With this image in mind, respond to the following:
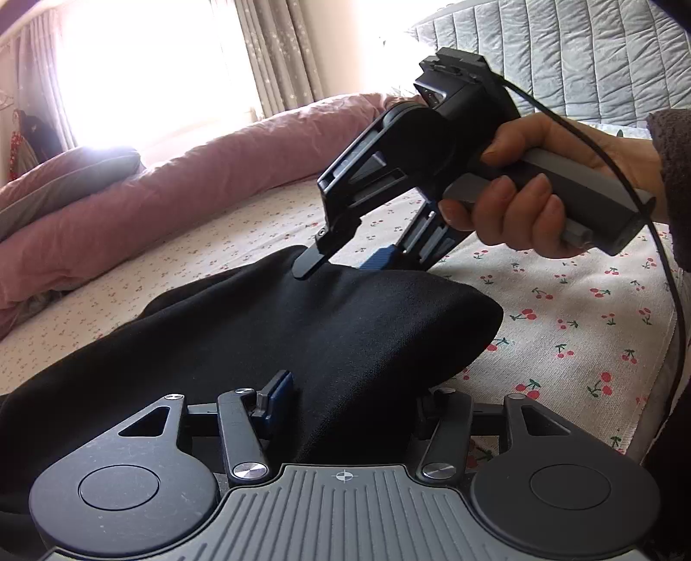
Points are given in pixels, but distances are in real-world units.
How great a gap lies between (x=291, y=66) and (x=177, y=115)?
0.98 meters

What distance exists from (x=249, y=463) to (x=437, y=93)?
21.9 centimetres

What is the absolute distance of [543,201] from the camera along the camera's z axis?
5.08 inches

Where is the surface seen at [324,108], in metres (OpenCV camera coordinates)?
(-0.062, -0.547, 0.813)

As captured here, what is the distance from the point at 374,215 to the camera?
1.304 feet

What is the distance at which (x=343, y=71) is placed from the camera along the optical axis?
2.05 m

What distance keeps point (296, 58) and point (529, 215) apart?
274.6 cm

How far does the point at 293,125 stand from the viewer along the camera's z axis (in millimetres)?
725

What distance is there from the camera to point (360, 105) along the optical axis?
845 mm

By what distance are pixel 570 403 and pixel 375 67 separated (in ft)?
6.79

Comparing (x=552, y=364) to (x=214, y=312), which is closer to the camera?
(x=552, y=364)

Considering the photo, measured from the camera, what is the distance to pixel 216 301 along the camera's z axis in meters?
0.22

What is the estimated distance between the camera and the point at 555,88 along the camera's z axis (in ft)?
2.53

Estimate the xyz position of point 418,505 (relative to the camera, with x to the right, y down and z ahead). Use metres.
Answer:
(0.013, 0.038, 0.050)

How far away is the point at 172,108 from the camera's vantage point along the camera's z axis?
1.88m

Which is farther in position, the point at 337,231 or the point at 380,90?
the point at 380,90

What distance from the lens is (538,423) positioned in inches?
3.06

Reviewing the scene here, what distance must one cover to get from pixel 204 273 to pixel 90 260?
373 mm

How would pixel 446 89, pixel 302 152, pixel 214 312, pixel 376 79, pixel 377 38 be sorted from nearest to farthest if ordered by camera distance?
1. pixel 446 89
2. pixel 214 312
3. pixel 302 152
4. pixel 377 38
5. pixel 376 79

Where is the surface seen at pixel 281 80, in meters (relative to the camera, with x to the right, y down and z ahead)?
(-0.511, -1.716, 2.093)

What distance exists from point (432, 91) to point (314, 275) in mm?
152

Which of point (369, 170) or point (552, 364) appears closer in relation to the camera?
point (552, 364)

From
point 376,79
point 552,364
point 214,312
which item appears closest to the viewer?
point 552,364
